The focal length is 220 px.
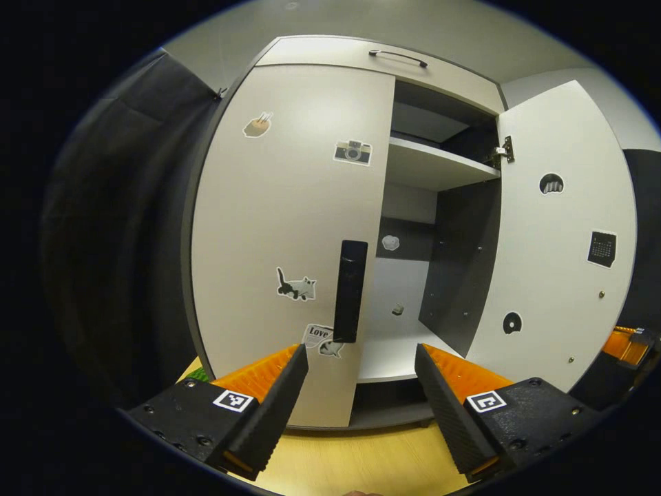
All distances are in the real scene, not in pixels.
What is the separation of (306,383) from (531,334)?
1.183 feet

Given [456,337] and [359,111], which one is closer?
[359,111]

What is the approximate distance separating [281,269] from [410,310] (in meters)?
0.492

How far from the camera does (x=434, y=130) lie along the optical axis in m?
0.446

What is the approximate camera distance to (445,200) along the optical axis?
0.513 m

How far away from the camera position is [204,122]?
2.442ft

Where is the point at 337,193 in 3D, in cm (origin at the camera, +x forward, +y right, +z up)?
(26.3, 0.7, 7.5)

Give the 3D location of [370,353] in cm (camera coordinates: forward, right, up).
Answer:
(42.5, 8.1, -26.1)

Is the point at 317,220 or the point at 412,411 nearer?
the point at 317,220

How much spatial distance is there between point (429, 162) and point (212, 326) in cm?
47.1

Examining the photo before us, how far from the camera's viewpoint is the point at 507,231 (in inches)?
10.98

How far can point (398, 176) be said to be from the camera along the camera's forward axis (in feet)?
1.532

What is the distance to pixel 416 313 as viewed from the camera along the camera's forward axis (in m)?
0.613

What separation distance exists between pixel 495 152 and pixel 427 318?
51.7cm

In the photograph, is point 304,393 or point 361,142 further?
point 304,393

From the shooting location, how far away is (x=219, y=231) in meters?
0.258

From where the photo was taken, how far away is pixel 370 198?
0.868 feet

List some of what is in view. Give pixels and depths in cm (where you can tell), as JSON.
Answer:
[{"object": "light wooden floor", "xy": [363, 461]}, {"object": "black vertical handle", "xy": [350, 291], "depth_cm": 24.0}]
